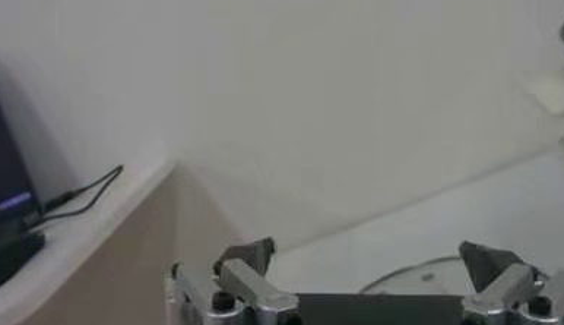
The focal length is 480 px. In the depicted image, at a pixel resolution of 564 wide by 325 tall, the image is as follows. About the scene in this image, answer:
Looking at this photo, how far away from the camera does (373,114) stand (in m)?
0.656

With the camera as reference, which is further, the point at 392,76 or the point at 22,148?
the point at 22,148

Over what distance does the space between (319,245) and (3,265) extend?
14.95 inches

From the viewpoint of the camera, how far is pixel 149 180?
2.136 ft

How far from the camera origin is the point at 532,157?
2.061 feet

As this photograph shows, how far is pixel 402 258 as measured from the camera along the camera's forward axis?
1.910ft

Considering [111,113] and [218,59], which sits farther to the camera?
[111,113]

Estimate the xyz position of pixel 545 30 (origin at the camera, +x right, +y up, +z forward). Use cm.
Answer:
(34.2, 17.1, 57.4)

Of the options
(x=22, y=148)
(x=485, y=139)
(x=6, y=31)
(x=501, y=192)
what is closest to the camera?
(x=501, y=192)

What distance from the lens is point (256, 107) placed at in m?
0.682

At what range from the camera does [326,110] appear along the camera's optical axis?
66.5 cm

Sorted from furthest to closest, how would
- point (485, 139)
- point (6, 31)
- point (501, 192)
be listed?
point (6, 31), point (485, 139), point (501, 192)

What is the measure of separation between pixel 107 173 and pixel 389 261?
43.2 centimetres

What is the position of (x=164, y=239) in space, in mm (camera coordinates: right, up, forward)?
(-177, -116, 779)

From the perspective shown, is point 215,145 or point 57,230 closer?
point 57,230

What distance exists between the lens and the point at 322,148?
687 millimetres

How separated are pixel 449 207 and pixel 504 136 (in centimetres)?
12.7

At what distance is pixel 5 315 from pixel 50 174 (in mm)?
372

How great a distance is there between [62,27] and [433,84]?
0.511 m

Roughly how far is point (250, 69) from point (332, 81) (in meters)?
0.113

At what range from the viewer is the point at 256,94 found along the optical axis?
67.5 centimetres

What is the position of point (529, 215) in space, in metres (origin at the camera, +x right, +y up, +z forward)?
(0.286, -0.063, 0.527)

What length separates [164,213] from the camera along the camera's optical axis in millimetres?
762
